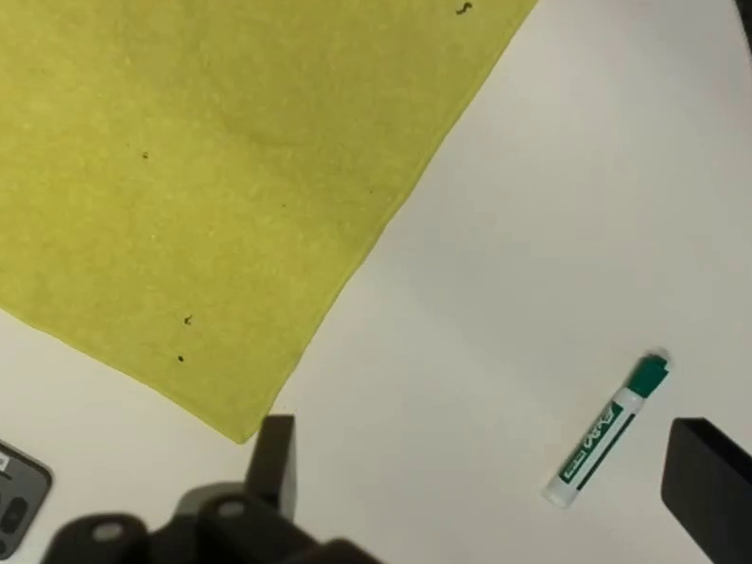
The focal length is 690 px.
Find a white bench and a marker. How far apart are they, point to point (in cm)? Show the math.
White bench: pixel (445, 360), depth ≈ 47.0 cm
Marker: pixel (604, 430), depth ≈ 46.6 cm
Difference in the image plane ≈ 11.6 cm
Depth difference = 47.0 − 46.6 = 0.4 cm
Distance = √(difference in the image plane² + depth difference²) = √(11.6² + 0.4²) = 11.6 cm
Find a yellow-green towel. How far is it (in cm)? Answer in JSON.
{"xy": [169, 188], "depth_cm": 44.9}
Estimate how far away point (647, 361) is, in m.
0.459
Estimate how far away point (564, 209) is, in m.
0.444
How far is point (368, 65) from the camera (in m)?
0.429
